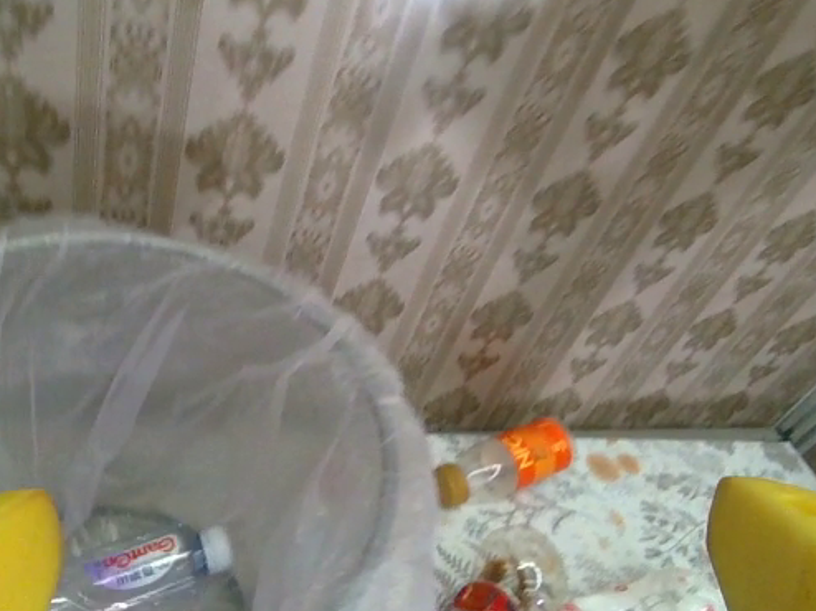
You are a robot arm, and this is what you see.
* **the whitish bag at x=246, y=380 observed depth:** 392 mm.
* **lateral correction for the whitish bag at x=246, y=380:** Left.
